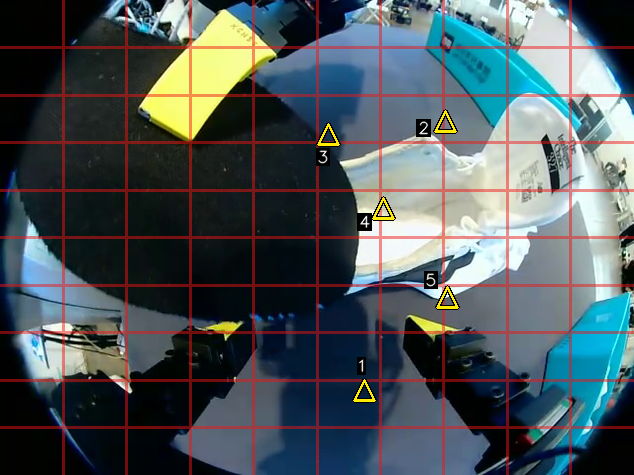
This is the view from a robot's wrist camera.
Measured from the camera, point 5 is 19 cm away.
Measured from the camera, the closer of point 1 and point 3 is point 1.
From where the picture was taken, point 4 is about 18 cm away.
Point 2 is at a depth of 25 cm.
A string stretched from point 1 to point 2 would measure 38 cm.
